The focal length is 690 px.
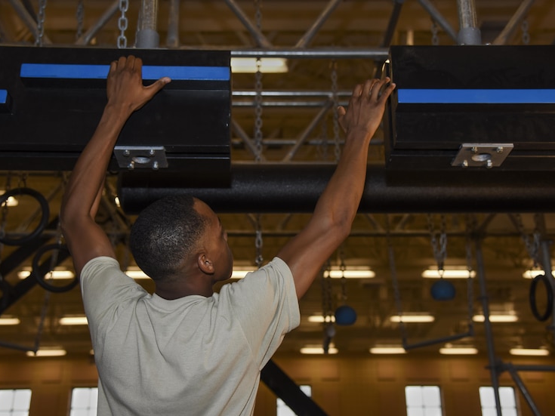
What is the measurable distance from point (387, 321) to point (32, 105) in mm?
13225

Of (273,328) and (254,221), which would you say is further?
(254,221)

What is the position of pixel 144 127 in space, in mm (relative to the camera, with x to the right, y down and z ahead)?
(-396, -239, 2049)

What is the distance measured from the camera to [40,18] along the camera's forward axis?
9.53 ft

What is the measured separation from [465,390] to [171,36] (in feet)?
48.6

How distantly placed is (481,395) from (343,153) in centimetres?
1595

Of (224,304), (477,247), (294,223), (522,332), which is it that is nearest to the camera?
(224,304)

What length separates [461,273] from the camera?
37.8 feet

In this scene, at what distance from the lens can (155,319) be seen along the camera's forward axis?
1570 millimetres

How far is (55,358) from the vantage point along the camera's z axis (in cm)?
1637

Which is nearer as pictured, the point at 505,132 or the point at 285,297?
the point at 285,297

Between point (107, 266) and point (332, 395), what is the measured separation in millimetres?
15375

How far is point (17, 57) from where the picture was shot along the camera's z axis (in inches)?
83.8

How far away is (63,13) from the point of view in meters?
5.04

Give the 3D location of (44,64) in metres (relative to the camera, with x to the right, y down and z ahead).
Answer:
(-0.71, -0.44, 2.10)

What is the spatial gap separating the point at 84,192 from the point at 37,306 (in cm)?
1210

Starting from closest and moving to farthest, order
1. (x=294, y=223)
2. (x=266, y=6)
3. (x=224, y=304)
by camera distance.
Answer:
(x=224, y=304)
(x=266, y=6)
(x=294, y=223)

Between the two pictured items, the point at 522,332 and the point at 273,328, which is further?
the point at 522,332

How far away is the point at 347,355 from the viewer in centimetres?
1679

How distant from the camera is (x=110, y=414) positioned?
1.60m

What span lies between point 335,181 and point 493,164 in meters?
0.64

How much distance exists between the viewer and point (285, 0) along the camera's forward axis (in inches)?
199

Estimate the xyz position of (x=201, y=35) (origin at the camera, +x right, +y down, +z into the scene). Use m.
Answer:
(-0.69, -1.56, 6.23)
